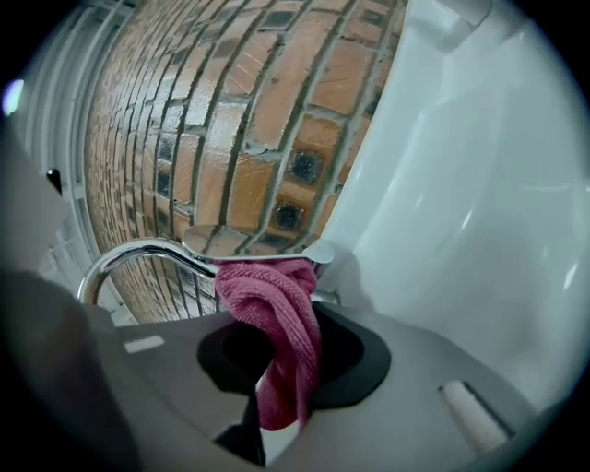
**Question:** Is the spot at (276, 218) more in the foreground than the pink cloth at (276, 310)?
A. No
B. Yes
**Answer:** A. No

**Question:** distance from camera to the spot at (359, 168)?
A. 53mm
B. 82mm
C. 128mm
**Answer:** C. 128mm

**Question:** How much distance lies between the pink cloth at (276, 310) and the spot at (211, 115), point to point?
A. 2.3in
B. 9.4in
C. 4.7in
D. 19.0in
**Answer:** B. 9.4in

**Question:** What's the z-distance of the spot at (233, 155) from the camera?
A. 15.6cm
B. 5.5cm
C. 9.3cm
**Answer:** A. 15.6cm

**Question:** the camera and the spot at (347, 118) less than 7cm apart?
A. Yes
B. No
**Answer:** B. No

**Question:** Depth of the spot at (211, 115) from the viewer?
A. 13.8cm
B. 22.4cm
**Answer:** A. 13.8cm

